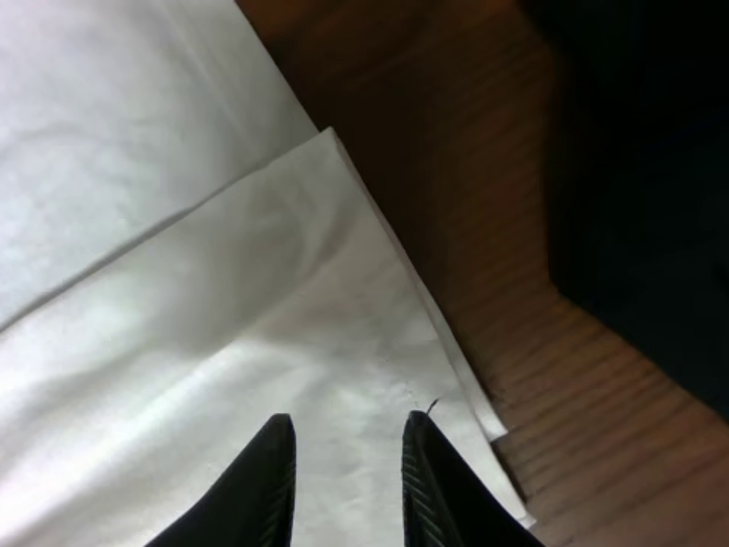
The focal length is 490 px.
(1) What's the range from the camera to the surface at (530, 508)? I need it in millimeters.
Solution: Approximately 147 millimeters.
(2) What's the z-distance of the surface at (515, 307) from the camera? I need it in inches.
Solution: Approximately 5.7 inches.
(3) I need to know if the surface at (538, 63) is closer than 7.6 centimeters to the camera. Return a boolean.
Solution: False
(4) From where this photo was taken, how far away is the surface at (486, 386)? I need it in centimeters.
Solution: Approximately 14.5 centimeters.
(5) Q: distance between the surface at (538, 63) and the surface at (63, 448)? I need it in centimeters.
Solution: Approximately 17.8 centimeters.
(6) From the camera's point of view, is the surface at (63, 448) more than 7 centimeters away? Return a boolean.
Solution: True
